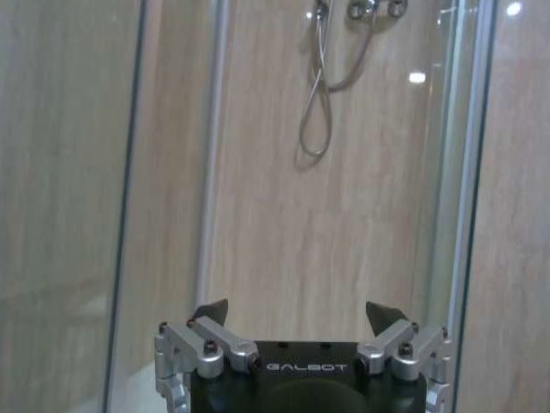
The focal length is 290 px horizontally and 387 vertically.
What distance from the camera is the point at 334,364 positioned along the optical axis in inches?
5.27

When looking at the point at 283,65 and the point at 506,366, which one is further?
the point at 283,65

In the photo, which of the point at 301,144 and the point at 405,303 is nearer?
the point at 405,303

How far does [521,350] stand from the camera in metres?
0.887

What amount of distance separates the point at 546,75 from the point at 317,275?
0.889 m

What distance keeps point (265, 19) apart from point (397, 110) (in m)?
0.614

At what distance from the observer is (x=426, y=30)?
103.8cm

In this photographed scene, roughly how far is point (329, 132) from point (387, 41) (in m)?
0.324

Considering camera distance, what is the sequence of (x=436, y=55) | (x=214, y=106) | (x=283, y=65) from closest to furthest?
(x=214, y=106)
(x=436, y=55)
(x=283, y=65)

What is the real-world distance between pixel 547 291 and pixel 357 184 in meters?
0.633

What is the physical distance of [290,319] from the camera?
1.117 meters

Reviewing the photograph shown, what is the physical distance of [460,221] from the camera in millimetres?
561

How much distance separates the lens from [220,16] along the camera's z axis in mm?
397

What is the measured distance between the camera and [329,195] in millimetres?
1105

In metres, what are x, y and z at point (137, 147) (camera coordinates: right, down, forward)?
(-0.177, -0.057, 0.386)

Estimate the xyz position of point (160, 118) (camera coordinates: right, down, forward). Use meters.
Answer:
(-0.344, -0.198, 0.898)

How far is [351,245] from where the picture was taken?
1.066 meters

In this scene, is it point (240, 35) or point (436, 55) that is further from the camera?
point (240, 35)

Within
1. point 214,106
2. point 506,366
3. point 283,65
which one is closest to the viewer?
point 214,106

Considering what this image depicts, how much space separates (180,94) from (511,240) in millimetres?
1137

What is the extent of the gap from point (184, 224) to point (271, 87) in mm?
540

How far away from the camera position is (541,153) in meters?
0.898

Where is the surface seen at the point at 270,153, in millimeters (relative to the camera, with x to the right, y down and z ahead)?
(-13, -162, 1190)
